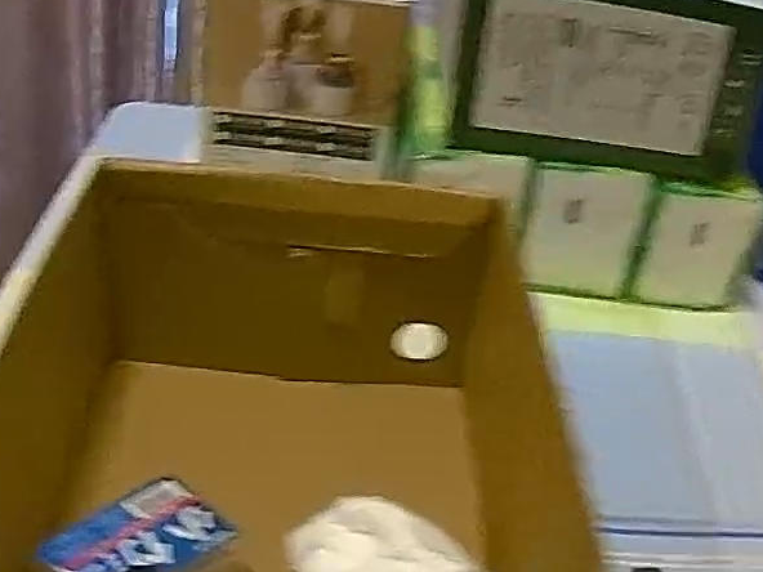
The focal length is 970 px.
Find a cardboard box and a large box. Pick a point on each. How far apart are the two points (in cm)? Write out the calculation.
Cardboard box: at (306, 28), depth ≈ 58.8 cm
Large box: at (199, 326), depth ≈ 52.9 cm
Gap across the image ≈ 19.8 cm
Depth gap = 58.8 − 52.9 = 5.9 cm
Total distance = √(gap across the image² + depth gap²) = √(19.8² + 5.9²) = 20.7 cm
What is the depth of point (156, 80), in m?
1.621
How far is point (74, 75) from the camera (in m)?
1.621
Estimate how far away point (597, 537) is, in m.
0.301
